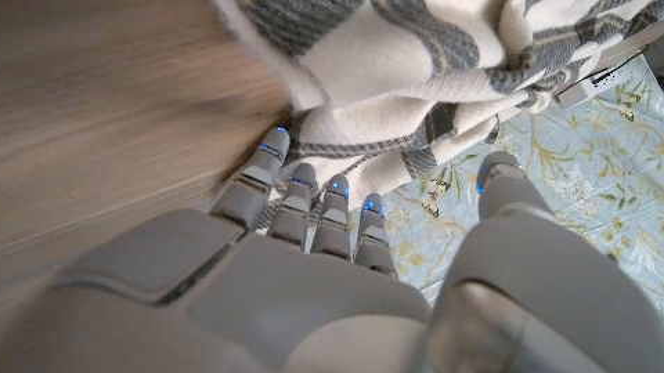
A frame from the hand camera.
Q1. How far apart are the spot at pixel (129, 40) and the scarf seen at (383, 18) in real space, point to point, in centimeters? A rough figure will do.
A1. Somewhere around 11 centimeters.

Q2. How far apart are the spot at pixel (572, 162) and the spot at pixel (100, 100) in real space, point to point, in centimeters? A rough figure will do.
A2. Somewhere around 94 centimeters.

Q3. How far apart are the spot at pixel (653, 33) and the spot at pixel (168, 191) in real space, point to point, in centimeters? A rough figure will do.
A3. Somewhere around 92 centimeters.

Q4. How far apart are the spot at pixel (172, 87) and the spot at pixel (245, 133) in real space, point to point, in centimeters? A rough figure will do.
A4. Somewhere around 8 centimeters.

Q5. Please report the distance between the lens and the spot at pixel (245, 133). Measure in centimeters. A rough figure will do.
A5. 24 centimeters, roughly.

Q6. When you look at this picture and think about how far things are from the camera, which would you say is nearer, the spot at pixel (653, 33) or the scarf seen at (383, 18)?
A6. Should be the scarf seen at (383, 18).

